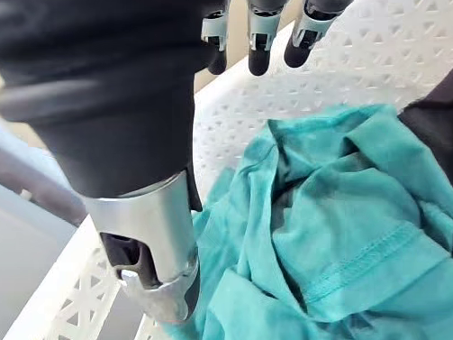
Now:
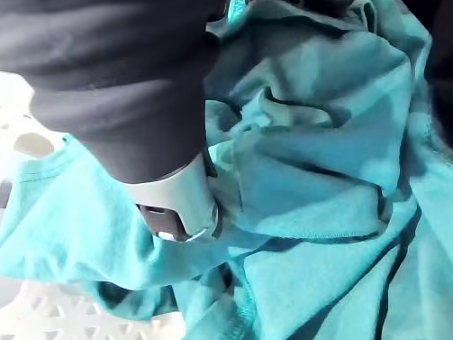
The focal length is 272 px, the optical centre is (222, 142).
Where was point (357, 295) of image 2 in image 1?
out of view
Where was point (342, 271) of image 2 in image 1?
out of view
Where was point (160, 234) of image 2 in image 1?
on the gripper
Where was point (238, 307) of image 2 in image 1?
out of view
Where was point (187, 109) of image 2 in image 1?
on the gripper
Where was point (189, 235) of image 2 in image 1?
on the gripper
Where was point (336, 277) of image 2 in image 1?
out of view
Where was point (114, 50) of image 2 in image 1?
on the gripper
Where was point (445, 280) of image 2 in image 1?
out of view
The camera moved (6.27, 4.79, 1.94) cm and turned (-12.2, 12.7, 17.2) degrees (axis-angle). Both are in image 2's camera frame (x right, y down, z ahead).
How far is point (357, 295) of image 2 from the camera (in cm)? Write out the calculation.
Match in image 1: out of view, so can't triangulate
Estimated depth ≈ 11.1 cm
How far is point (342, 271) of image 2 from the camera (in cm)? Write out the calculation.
Match in image 1: out of view, so can't triangulate
Estimated depth ≈ 10.9 cm
